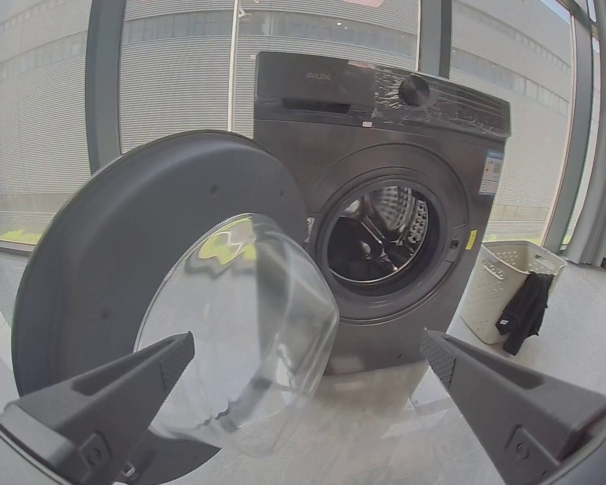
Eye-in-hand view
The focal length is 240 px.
Depth of pixel (183, 119) minus depth of pixel (320, 238)?
Approx. 16.2 inches.
What distance separates pixel (120, 78) from the camera?
Approx. 31.0 inches.
Is the separation between pixel (215, 50) and the camera under 80 inches? (Y/N)
Y.
how far apart pixel (120, 78) and pixel (465, 17)
Approx. 67.7 inches.
distance from camera to pixel (465, 17)?
Approx. 30.2 inches.
Not the pixel distance, the real one: how far is pixel (163, 280) from pixel (419, 164)?
Approx. 19.4 inches.
Tell me how far into the scene pixel (163, 280) sits, measured from the camera.
Approx. 7.0 inches.
